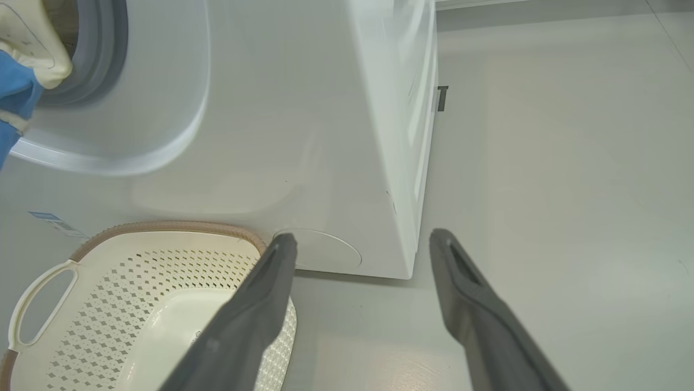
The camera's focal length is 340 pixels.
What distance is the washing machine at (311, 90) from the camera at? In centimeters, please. About 20.6 cm.
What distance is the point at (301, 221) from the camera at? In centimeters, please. About 34.7 cm.
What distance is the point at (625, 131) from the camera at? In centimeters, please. About 50.3 cm.
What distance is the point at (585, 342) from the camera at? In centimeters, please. About 34.6 cm.
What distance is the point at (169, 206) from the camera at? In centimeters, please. About 38.7 cm.
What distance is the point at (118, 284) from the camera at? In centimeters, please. About 45.9 cm.
